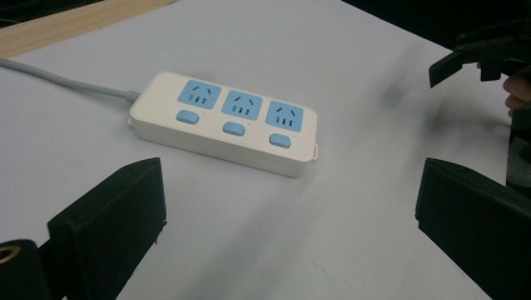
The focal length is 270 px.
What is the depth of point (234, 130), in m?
0.24
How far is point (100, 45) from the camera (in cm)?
32.4
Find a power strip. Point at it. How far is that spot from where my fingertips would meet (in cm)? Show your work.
Where the fingertips would meet: pixel (288, 168), depth ≈ 11.4 cm
Power strip: pixel (227, 121), depth ≈ 24.2 cm
Forward = object depth − fingertip depth = 24.2 − 11.4 = 12.8 cm
Right of the fingertips ≈ -4.4 cm
Down from the fingertips ≈ -3.3 cm
Total distance = √(forward² + right² + down²) = √(12.8² + (-4.4)² + (-3.3)²) = 13.9 cm
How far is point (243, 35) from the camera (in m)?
0.39
